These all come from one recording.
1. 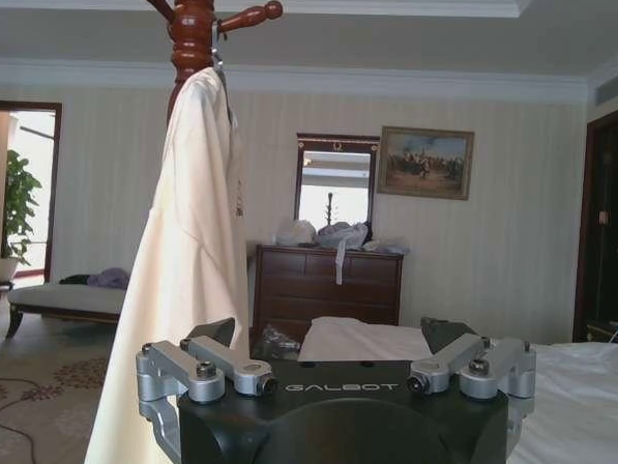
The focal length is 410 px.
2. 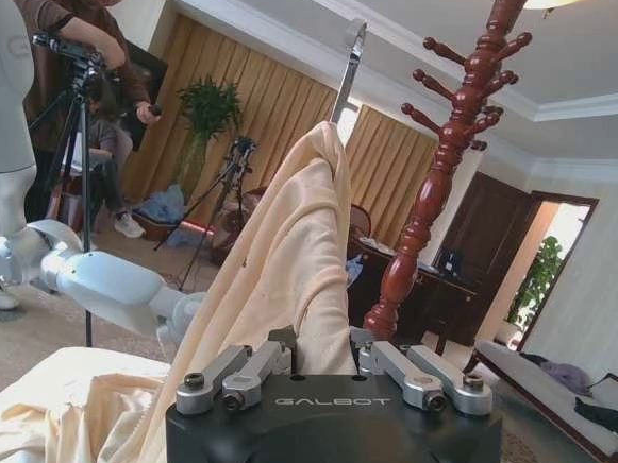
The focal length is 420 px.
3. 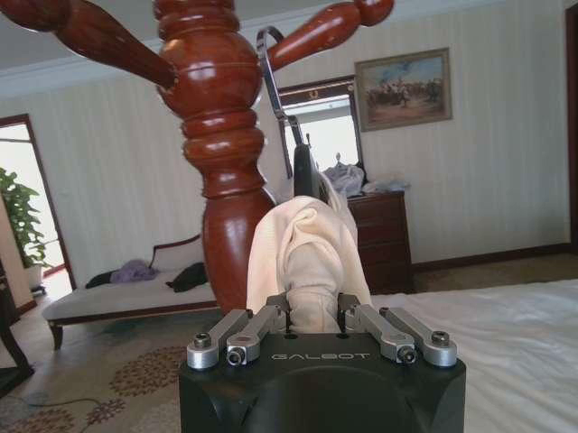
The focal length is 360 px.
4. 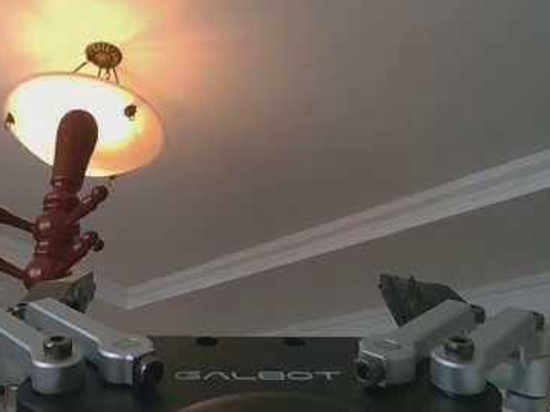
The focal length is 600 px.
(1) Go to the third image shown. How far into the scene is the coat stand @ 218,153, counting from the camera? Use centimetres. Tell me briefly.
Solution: Estimated at 29 cm.
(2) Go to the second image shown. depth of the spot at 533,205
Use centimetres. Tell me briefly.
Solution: The camera is 508 cm from the spot at 533,205.
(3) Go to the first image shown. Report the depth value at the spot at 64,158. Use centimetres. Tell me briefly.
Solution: It's roughly 393 cm from the lens.
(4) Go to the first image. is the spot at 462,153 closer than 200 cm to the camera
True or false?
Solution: false
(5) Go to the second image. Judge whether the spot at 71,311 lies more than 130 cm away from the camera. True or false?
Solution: true
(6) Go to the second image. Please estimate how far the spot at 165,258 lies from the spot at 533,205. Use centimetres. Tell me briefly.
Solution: It's about 427 cm.
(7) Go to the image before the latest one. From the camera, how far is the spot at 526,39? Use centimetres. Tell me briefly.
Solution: Depth: 299 cm.
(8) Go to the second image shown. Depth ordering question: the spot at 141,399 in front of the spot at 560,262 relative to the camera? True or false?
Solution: true
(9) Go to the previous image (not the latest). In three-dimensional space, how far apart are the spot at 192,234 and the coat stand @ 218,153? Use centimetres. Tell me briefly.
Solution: My estimate is 333 cm.
